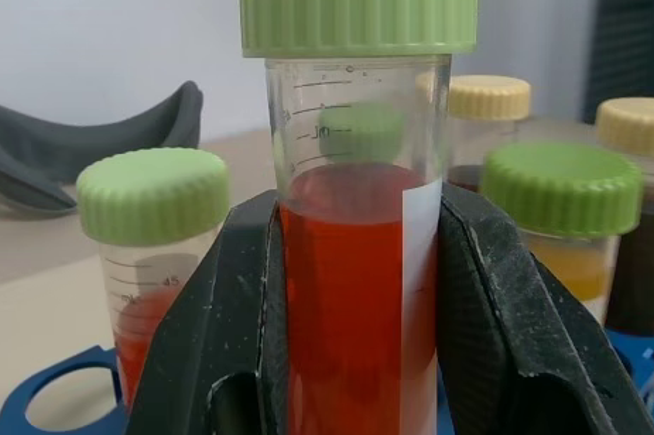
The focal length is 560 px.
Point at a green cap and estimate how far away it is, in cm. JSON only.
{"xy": [341, 6], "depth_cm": 6.6}
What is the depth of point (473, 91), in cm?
20.9
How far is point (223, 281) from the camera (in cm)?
6.9
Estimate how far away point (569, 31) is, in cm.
97.4
